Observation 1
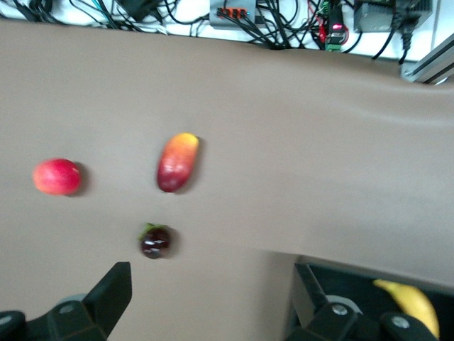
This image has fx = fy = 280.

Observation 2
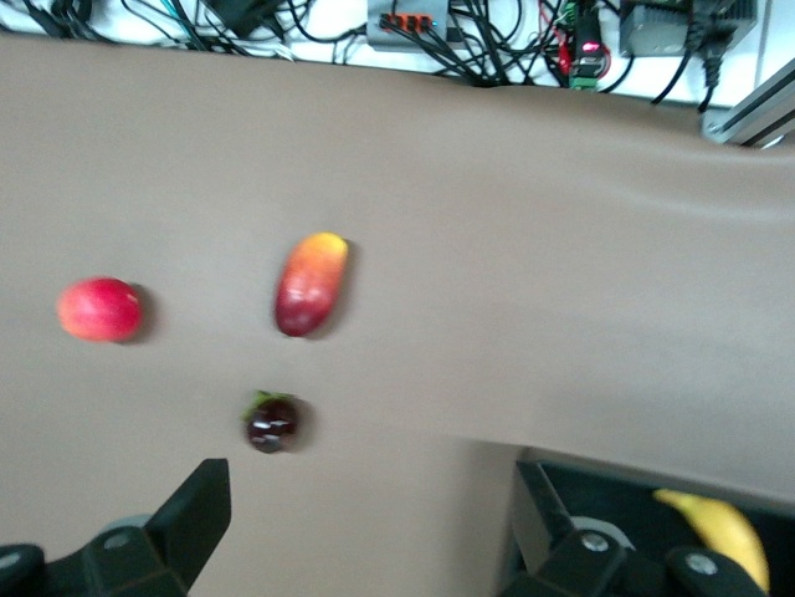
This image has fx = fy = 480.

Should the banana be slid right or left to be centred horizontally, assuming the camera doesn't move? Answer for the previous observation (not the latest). Left.
